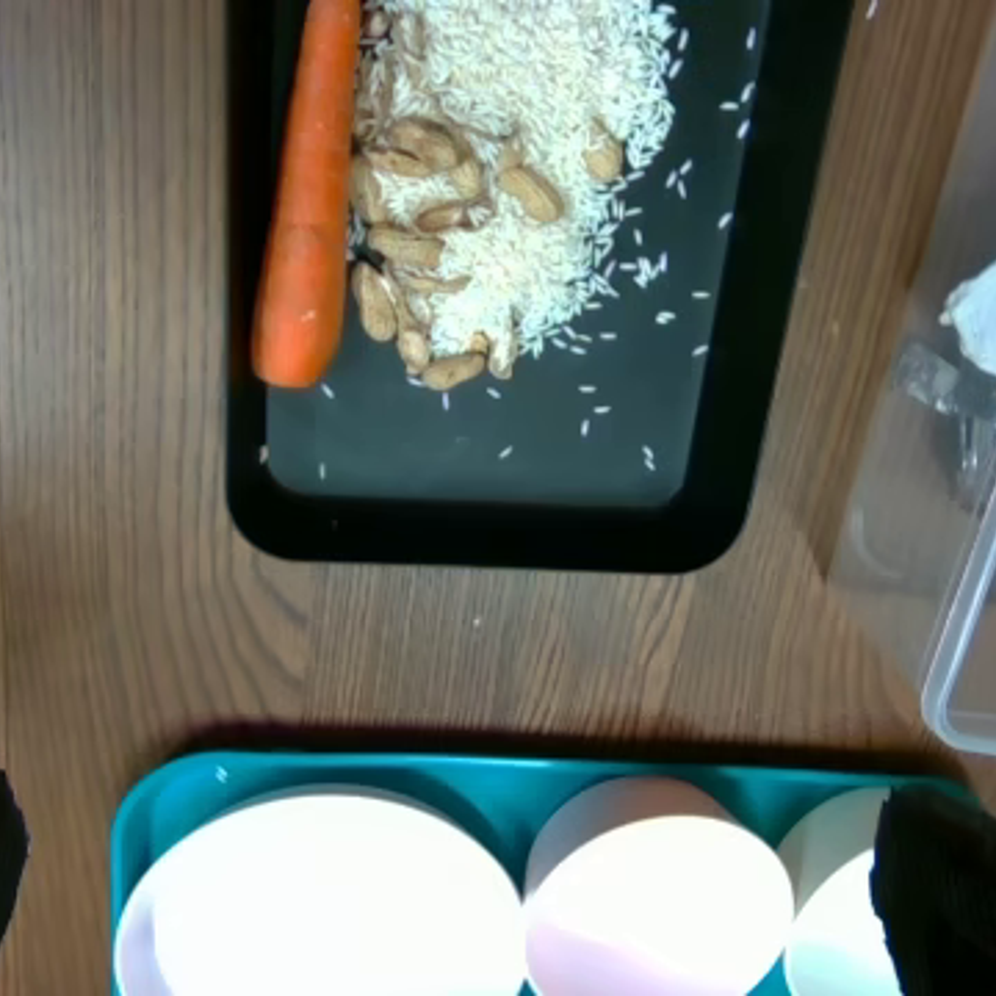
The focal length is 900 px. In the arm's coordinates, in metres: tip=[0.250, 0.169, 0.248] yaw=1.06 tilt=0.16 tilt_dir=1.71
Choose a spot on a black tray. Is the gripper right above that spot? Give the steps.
Black tray: at (413, 499)
Going straight down, the gripper lands at: (367, 350)
Offset right in the picture ≈ 0.016 m
Offset up in the picture ≈ -0.060 m
Picture right, in the arm's axes = (cos(yaw), sin(yaw)) = (cos(1.06), sin(1.06)) = (0.489, 0.872)
Picture up, in the arm's axes = (-sin(yaw), cos(yaw)) = (-0.872, 0.489)
Move = offset right × picture right + offset up × picture up = 0.016 × (0.489, 0.872) + (-0.060) × (-0.872, 0.489) = (0.060, -0.015) m
New position = tip + move = (0.250, 0.169) + (0.060, -0.015) = (0.310, 0.154) m
Distance to move = √(0.060² + (-0.015)²) = 0.062 m
Lined up (within 0.02 m)? 0.062 ≥ 0.02, so no
